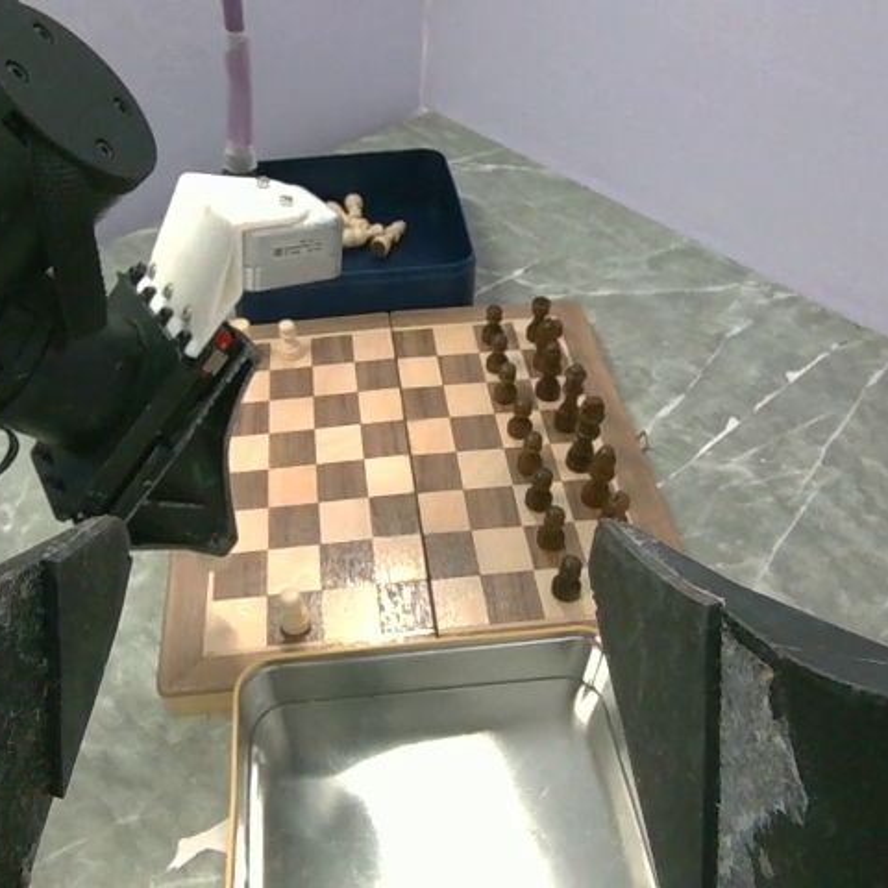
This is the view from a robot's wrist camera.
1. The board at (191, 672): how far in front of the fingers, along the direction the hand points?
Roughly 9.0 cm.
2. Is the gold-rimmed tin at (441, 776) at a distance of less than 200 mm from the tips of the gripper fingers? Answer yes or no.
No.
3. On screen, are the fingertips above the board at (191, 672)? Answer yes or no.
Yes.
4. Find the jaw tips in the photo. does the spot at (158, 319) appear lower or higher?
The spot at (158, 319) is higher in the photo.
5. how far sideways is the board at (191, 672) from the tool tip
Approximately 9.5 cm to the left.
